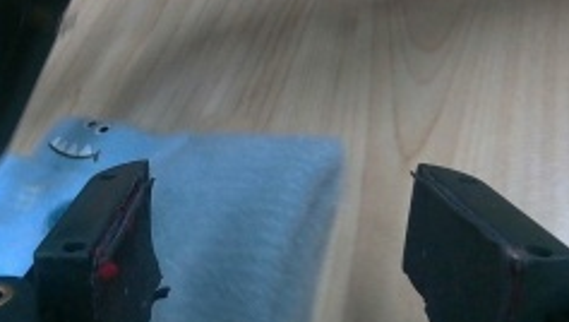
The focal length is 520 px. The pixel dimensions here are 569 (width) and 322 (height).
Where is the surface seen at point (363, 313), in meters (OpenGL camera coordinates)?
(0.020, -0.039, -0.133)

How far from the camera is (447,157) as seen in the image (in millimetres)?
157

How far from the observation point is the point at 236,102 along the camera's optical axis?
18.5cm

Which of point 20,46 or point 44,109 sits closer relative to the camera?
point 20,46

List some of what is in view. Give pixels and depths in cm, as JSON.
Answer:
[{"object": "blue glove", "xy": [241, 222], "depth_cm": 12.1}]

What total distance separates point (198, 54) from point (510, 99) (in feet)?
0.366

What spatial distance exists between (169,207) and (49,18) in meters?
0.054

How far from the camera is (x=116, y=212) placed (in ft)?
0.261

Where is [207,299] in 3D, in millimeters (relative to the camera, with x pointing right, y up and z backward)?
(-16, -29, -107)

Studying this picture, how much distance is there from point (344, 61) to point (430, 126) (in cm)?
4.1

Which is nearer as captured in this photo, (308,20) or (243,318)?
(243,318)

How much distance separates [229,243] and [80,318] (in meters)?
0.052

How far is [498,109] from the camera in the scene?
0.541 feet

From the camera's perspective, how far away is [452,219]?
0.292 ft

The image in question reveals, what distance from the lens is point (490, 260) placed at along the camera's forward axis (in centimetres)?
7.8

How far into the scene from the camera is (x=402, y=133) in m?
0.165

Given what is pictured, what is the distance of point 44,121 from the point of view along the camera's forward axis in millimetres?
197

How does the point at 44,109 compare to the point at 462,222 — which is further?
the point at 44,109
